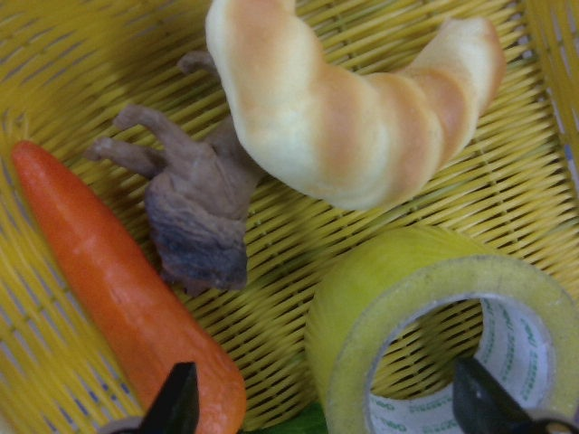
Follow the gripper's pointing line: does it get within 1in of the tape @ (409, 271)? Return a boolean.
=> false
